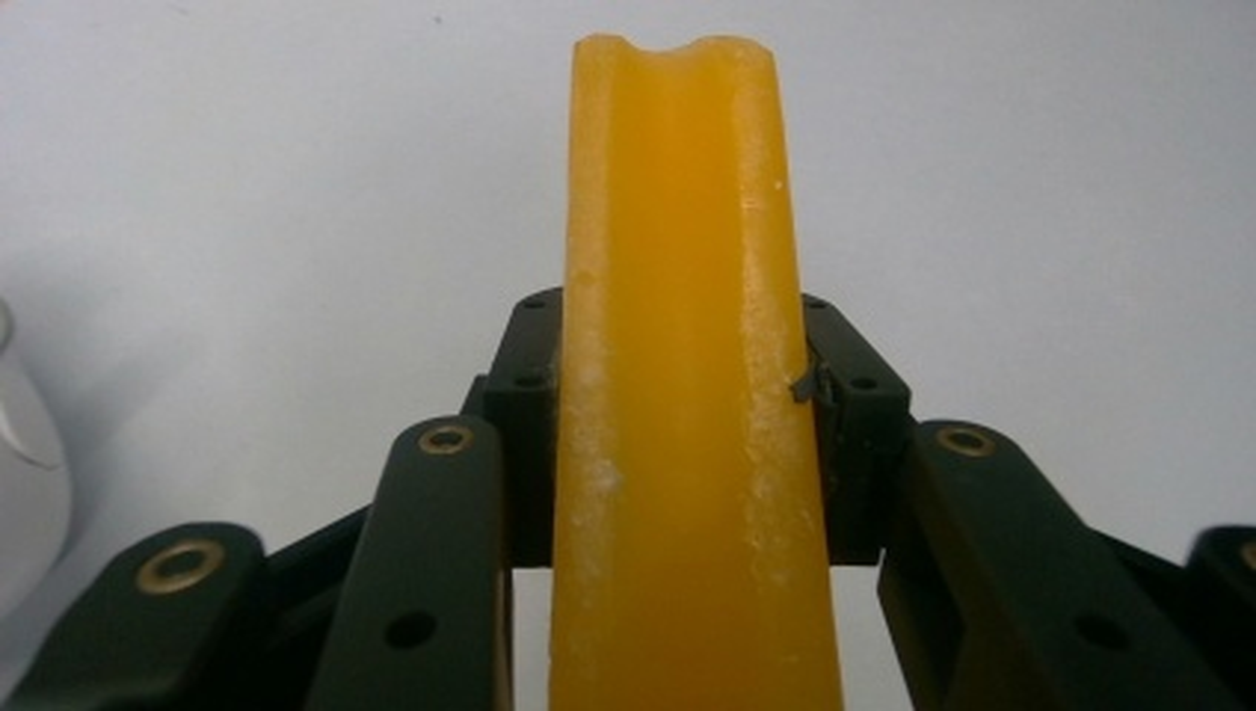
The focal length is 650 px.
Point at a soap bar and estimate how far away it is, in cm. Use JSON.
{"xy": [691, 561], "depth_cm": 7.2}
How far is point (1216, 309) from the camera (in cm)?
23.2
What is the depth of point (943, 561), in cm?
6.6
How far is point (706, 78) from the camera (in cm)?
9.8
